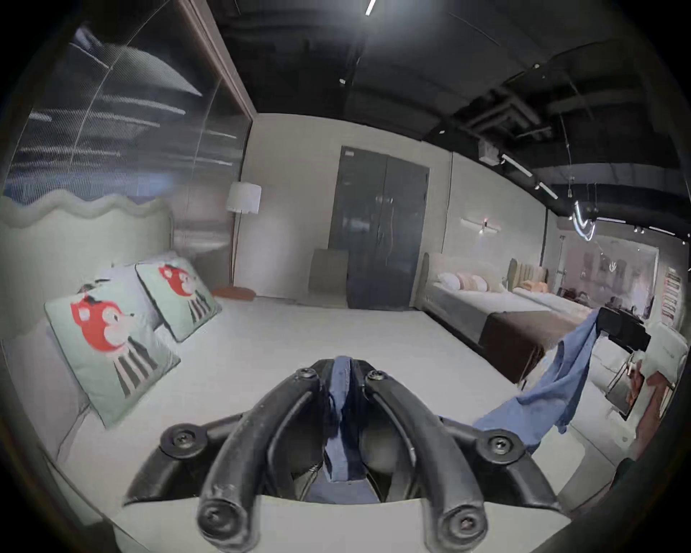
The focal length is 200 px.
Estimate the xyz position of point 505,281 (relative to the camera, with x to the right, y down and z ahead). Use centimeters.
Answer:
(347.2, 11.0, 357.2)

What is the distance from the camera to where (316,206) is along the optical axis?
2743 mm

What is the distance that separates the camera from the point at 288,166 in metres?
2.552

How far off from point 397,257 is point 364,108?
7.471 feet

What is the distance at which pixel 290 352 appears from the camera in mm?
826

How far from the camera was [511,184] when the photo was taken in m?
3.192

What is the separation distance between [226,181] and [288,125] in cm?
128.0

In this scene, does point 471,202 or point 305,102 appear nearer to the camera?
point 305,102

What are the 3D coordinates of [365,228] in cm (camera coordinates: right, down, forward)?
(28.0, -69.9, 294.7)

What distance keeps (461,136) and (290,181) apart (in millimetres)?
3218

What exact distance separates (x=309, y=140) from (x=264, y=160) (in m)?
0.712

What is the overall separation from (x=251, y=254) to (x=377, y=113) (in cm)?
268.2

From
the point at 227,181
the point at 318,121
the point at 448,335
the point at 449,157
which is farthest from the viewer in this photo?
the point at 449,157

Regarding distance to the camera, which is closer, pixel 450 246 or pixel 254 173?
pixel 254 173

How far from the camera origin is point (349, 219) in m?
2.879

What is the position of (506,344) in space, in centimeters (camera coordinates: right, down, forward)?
(148.7, 62.8, 144.9)

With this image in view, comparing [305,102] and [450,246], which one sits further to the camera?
[450,246]

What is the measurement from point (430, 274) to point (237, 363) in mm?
2917

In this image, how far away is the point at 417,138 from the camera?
271.3cm

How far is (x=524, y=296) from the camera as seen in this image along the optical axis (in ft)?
10.151

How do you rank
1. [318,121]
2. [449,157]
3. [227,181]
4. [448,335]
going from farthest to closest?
[449,157]
[318,121]
[227,181]
[448,335]

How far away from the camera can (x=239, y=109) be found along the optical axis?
178.7 cm

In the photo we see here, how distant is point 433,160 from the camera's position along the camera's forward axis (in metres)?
2.861
